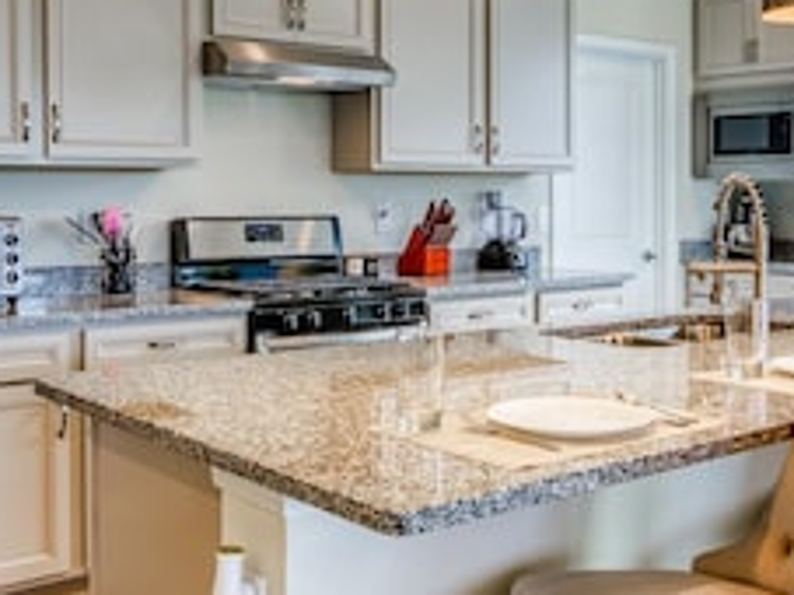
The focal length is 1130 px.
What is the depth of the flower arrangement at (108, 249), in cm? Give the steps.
Endpoints: (106, 207), (106, 295)
Physical size ≈ 31.0 cm
Size in the image = 295 − 207 = 88 px
Depth = focal length × physical size ÷ size in the image = 1130 × 31.0 ÷ 88 = 398.1 cm
